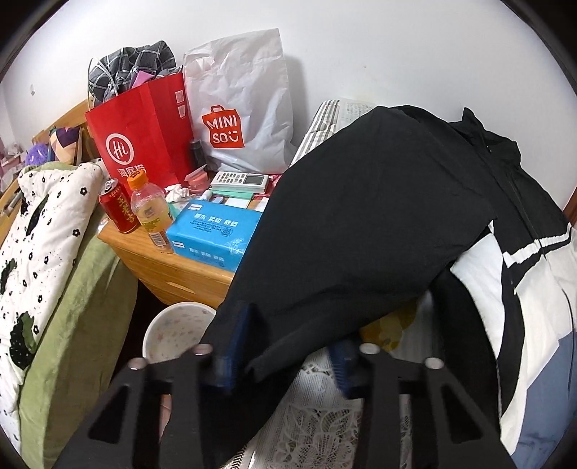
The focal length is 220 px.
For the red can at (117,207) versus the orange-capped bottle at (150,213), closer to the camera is the orange-capped bottle.
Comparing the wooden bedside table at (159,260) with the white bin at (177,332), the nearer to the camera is the wooden bedside table.
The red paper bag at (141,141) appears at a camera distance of 14 in.
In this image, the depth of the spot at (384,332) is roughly 5 in.
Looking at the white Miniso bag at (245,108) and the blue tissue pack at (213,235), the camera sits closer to the blue tissue pack.
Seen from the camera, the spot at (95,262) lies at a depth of 18 in.
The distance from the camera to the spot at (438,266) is 5 in.
